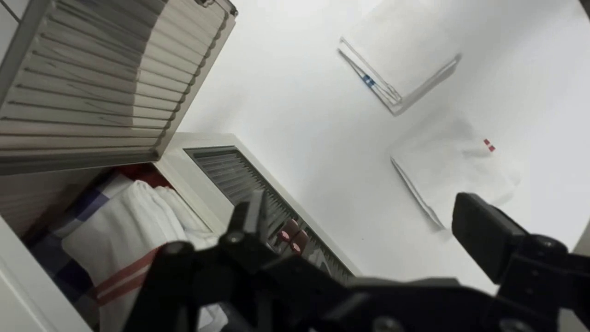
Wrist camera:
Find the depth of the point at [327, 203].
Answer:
0.693 m.
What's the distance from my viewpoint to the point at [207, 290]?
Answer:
0.110 m.
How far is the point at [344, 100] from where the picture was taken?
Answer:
0.668 m.
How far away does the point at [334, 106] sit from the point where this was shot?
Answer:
0.673 m.
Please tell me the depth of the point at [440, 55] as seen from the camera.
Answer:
0.609 m.
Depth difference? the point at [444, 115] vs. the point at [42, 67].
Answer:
0.414 m.
